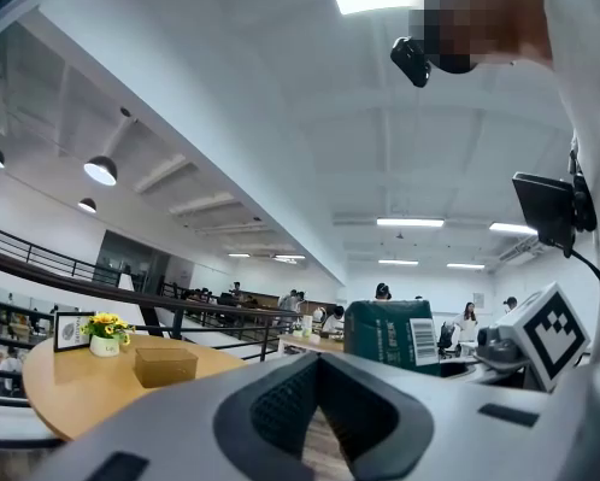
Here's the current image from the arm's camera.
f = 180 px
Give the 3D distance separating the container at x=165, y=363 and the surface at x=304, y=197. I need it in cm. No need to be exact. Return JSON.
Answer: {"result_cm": 285}
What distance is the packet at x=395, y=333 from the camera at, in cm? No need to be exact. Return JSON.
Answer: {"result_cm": 13}
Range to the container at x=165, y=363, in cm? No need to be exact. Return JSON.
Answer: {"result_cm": 44}
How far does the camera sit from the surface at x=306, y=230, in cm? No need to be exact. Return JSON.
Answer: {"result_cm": 308}
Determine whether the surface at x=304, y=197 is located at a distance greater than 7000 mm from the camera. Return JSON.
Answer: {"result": false}
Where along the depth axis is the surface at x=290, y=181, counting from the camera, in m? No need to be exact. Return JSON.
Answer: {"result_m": 2.60}
